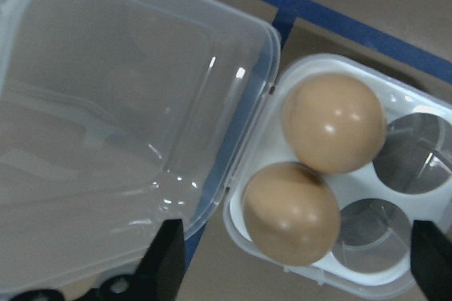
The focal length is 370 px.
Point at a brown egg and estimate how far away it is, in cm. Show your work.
Pixel: (292, 218)
Edges: (253, 177), (327, 252)
Size in the image = sqrt((327 - 253)^2 + (252 - 177)^2) = 105 px
Real size: about 4.4 cm
Distance from the camera = focal length * real size / size in the image = 370 * 4.4 / 105 = 15.5 cm
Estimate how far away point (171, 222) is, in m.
0.138
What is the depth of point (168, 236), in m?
0.128
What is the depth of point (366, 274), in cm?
18.5
